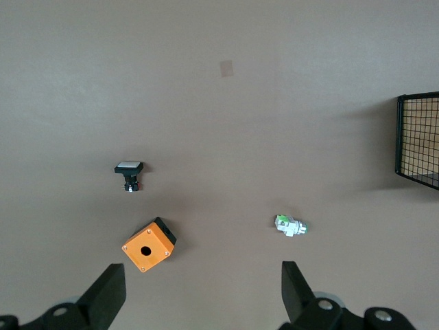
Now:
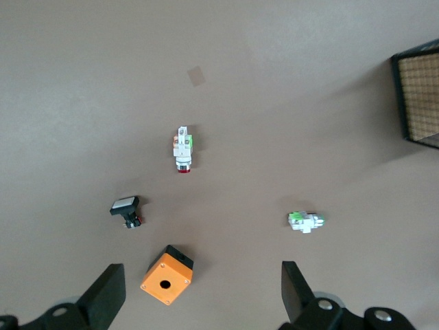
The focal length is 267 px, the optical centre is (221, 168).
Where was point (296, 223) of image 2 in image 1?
[282, 224]
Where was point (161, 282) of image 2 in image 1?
[142, 248]
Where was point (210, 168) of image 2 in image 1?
[216, 154]
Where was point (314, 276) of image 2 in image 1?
hidden
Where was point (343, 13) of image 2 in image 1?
[365, 48]
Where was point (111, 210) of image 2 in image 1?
[115, 168]
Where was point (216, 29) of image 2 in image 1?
[254, 32]
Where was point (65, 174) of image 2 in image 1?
[83, 126]
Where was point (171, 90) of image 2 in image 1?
[201, 74]
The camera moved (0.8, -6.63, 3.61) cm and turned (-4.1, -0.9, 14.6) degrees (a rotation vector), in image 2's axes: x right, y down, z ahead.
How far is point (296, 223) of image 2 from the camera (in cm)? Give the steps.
In image 1: (282, 224)
Lens distortion: small
With the camera's turn undone = (282, 224) rotated by (4.1, 0.9, -14.6) degrees = (295, 187)
Shift in y = 187 - 223 = -36 px
Pixels from centre = 187 - 168 = 19 px
Depth = (focal length * move down - pixels from centre * move ahead) / shift = (267 * (-6.63) - 19 * 3.61) / (-36) = (-1770.21 - 68.59) / (-36) = -1838.8 / (-36) = 51.1 cm
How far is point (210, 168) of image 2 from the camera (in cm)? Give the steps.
In image 1: (216, 154)
Lens distortion: small
With the camera's turn undone = (216, 154) rotated by (4.1, 0.9, -14.6) degrees = (214, 136)
Shift in y = 136 - 168 = -32 px
Pixels from centre = 136 - 168 = -32 px
Depth = (focal length * move down - pixels from centre * move ahead) / shift = (267 * (-6.63) - (-32) * 3.61) / (-32) = (-1770.21 - (-115.52)) / (-32) = -1654.69 / (-32) = 51.7 cm
